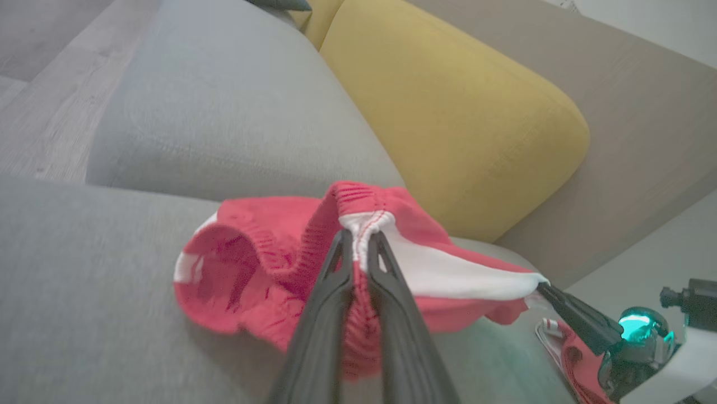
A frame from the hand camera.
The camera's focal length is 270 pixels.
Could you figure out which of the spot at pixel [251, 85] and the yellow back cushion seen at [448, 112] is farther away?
The yellow back cushion seen at [448, 112]
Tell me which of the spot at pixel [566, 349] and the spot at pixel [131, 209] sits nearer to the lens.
The spot at pixel [131, 209]
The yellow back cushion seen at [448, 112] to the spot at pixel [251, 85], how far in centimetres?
Approximately 43.4 cm
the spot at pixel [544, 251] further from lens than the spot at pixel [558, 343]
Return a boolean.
True
